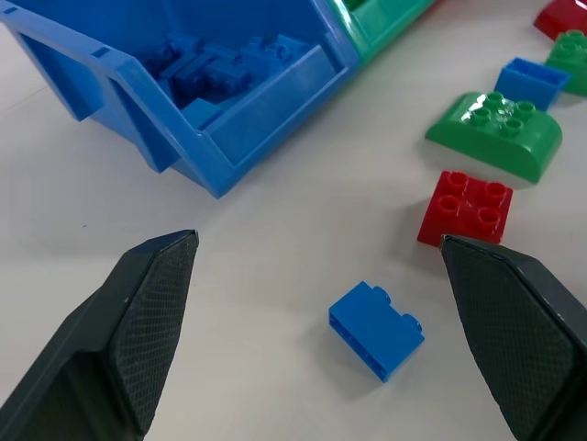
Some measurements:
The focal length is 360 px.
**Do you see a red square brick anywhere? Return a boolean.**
true

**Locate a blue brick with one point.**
(376, 329)

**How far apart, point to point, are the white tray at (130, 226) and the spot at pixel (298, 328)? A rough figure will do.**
white tray not visible

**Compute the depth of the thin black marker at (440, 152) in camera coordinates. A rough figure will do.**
not found

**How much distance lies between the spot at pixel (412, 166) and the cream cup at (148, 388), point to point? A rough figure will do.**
no cream cup visible

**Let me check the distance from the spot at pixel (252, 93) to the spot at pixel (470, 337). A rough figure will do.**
14 centimeters

